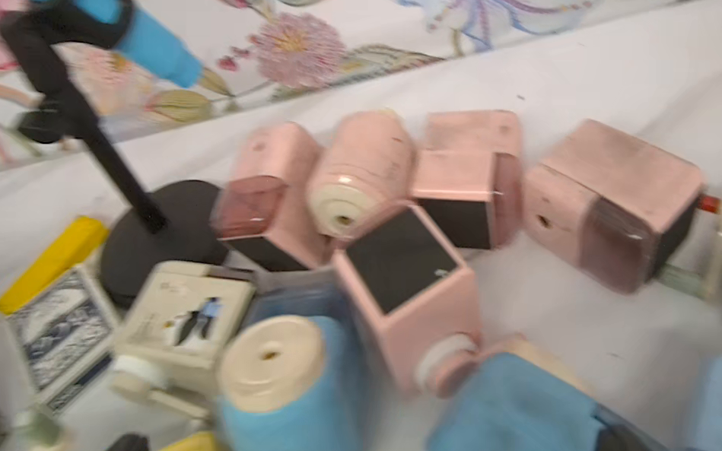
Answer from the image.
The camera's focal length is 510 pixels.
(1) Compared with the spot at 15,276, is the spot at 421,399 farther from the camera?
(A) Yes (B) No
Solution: B
